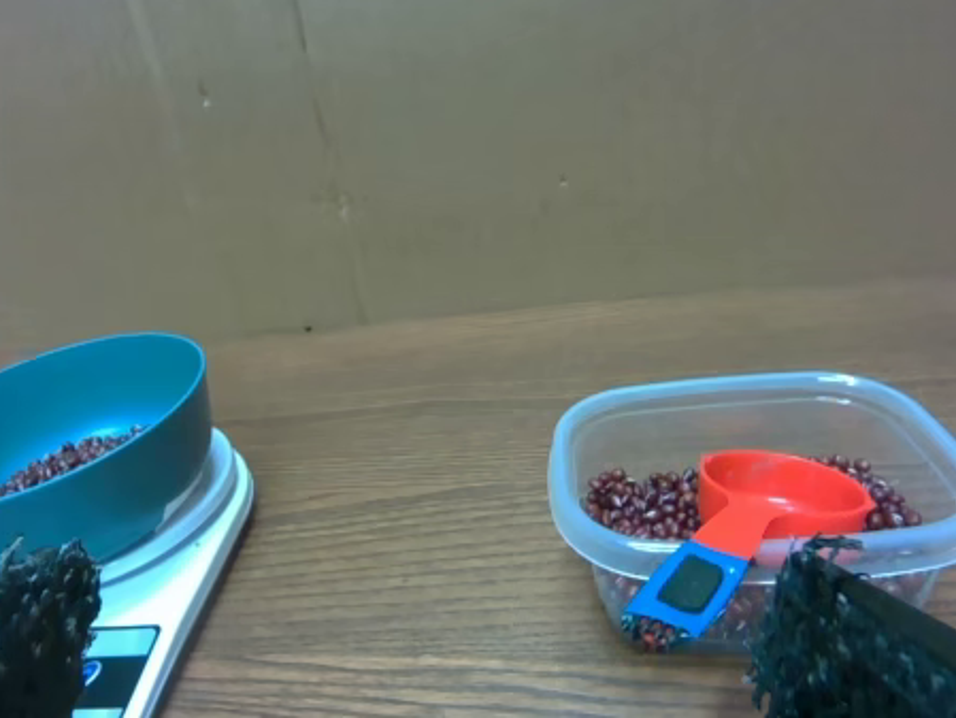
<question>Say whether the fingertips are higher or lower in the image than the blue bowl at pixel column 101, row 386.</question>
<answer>lower</answer>
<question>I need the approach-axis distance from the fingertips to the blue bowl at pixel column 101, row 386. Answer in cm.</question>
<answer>31.3</answer>
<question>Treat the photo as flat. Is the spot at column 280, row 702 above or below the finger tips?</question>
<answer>below</answer>
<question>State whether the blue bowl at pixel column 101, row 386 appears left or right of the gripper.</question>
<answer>left</answer>
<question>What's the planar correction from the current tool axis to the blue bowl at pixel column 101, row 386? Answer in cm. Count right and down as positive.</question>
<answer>(-21.9, 14.4)</answer>
